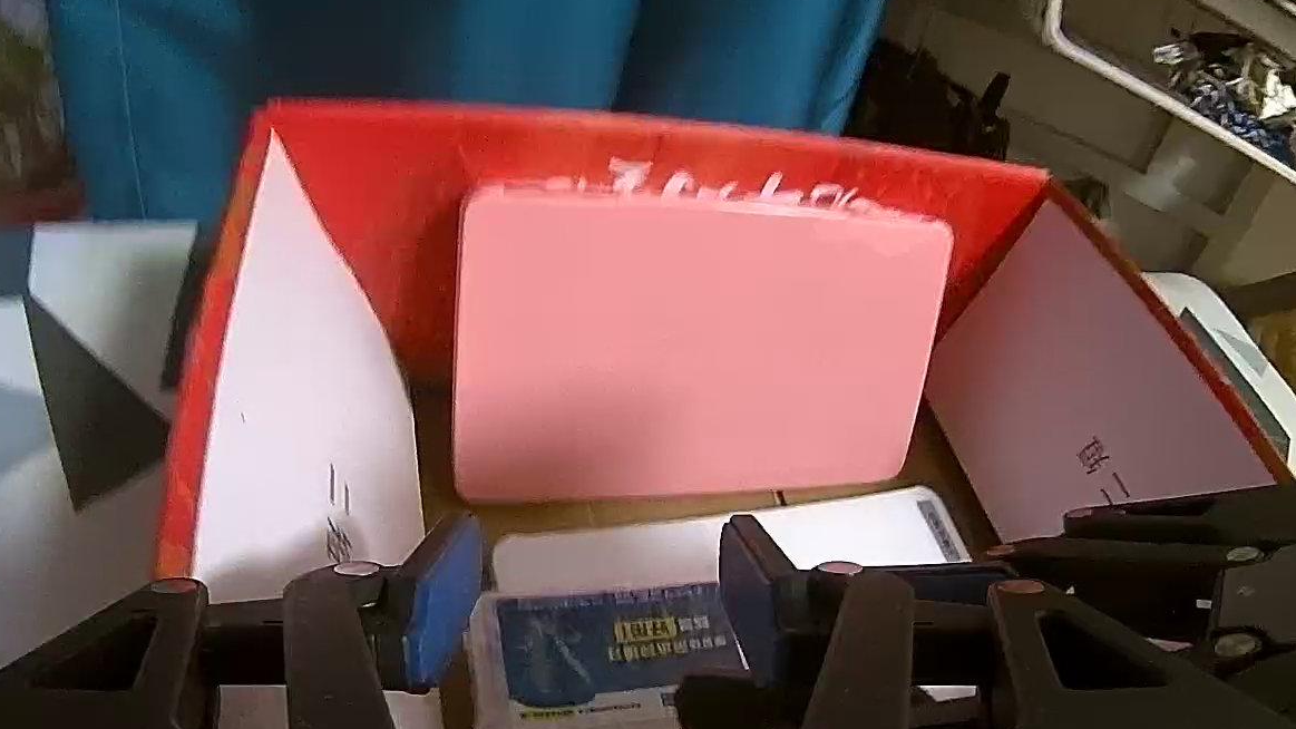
the pink slab measured width	11.0 cm
d(the red box at (726, 162), the pink slab at (690, 352))	6.6 cm
